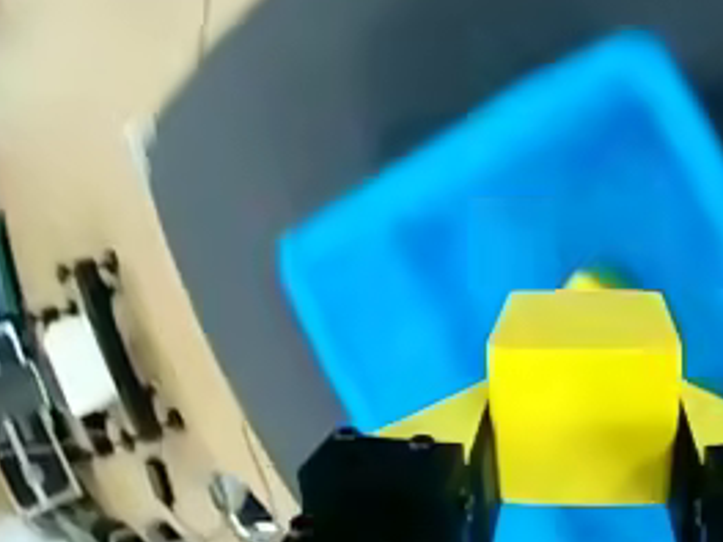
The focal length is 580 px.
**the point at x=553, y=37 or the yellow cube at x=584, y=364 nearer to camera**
the yellow cube at x=584, y=364

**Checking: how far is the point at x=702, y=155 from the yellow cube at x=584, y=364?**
0.080 meters

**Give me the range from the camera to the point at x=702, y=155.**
0.136 meters

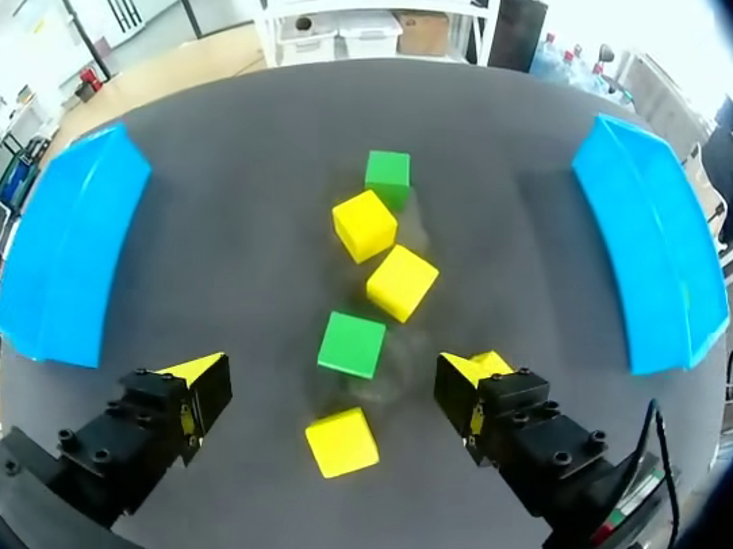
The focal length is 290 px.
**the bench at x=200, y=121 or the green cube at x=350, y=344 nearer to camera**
the green cube

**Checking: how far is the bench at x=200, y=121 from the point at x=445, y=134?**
0.270 meters

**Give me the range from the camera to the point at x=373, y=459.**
0.122 meters

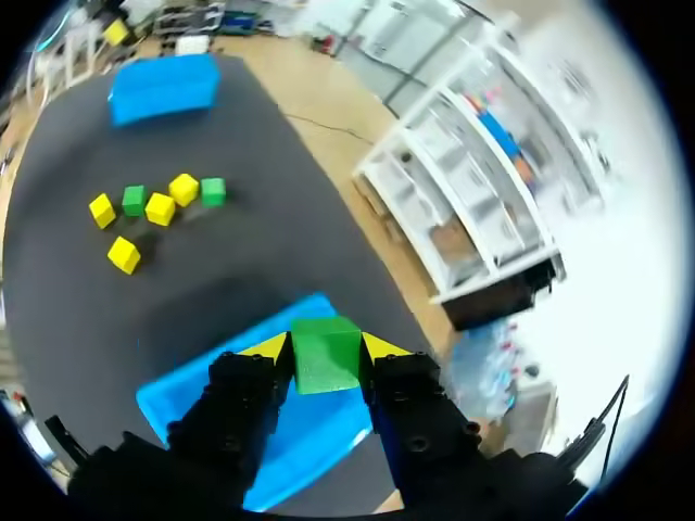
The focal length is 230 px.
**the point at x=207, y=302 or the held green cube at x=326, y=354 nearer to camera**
the held green cube at x=326, y=354

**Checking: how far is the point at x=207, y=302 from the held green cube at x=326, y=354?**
0.202 meters

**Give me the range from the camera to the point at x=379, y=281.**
0.379 meters

